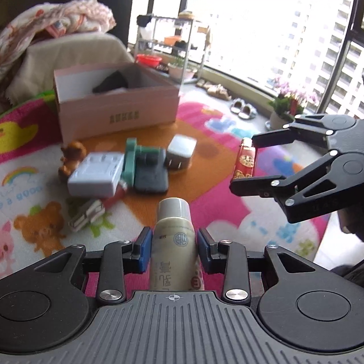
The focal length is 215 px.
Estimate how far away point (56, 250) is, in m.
0.172
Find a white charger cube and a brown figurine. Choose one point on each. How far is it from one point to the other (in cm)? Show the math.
White charger cube: pixel (180, 152), depth ≈ 27.4 cm
Brown figurine: pixel (70, 159), depth ≈ 23.1 cm
Gap in the image plane ≈ 13.0 cm
Depth gap = 27.4 − 23.1 = 4.3 cm
Total distance = √(gap in the image plane² + depth gap²) = √(13.0² + 4.3²) = 13.7 cm
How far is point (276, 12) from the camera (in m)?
1.597
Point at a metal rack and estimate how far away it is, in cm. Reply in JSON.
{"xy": [189, 49], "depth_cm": 185.9}
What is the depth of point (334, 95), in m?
1.519
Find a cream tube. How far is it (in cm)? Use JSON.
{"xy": [174, 243], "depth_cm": 12.4}
